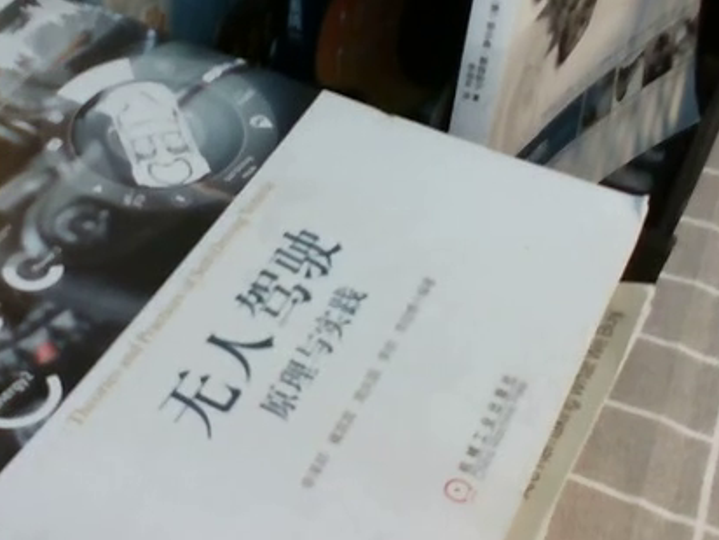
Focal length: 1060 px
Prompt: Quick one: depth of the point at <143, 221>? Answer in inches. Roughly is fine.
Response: Maybe 11 inches.

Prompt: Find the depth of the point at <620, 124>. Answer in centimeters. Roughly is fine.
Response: 48 centimeters.

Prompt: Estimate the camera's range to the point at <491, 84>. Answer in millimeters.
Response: 346 millimeters.

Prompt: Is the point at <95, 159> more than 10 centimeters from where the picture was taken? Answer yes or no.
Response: yes

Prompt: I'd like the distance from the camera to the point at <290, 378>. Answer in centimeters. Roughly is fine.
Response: The point at <290, 378> sits about 25 centimeters away.

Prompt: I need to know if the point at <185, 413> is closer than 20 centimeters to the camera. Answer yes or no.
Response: no

